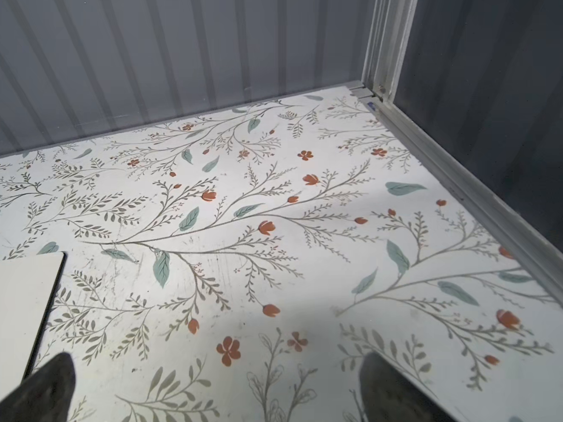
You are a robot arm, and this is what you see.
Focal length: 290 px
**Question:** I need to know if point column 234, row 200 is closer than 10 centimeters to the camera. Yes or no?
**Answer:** No.

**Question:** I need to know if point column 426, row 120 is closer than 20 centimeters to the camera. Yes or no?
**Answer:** No.

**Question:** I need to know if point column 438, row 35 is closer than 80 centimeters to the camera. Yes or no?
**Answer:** Yes.

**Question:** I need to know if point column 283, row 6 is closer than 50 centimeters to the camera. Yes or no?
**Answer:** Yes.

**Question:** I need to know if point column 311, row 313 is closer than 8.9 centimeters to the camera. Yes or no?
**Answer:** No.

